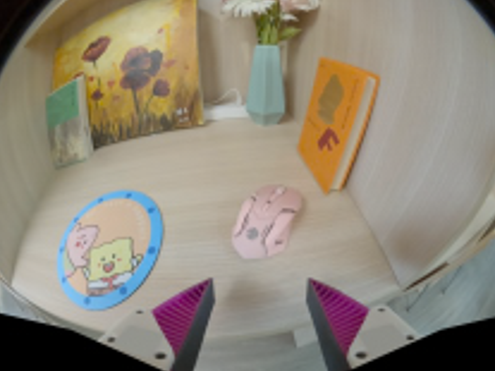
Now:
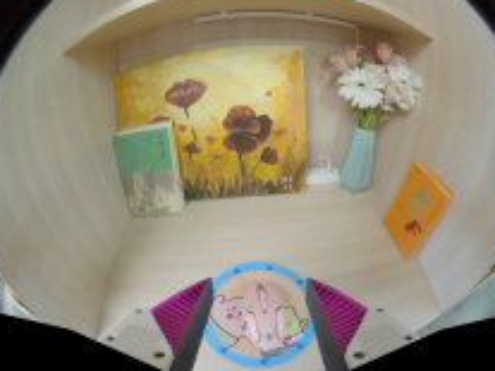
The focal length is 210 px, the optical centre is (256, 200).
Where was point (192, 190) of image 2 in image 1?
[98, 135]
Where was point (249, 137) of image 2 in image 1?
[142, 73]
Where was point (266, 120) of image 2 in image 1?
[157, 55]
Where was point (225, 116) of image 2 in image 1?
[123, 59]
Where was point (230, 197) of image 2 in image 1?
[131, 138]
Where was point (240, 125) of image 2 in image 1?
[134, 64]
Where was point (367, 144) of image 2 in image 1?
[269, 61]
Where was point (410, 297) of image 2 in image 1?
[328, 248]
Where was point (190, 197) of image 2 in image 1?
[97, 143]
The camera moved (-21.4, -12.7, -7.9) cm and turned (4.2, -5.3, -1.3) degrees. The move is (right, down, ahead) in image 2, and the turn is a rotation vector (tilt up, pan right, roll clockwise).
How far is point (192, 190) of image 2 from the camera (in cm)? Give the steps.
In image 1: (98, 135)
Lens distortion: too large to triangulate
Depth ~ 56.3 cm
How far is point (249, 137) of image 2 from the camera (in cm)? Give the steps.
In image 1: (142, 73)
Lens distortion: too large to triangulate
Depth ~ 50.1 cm
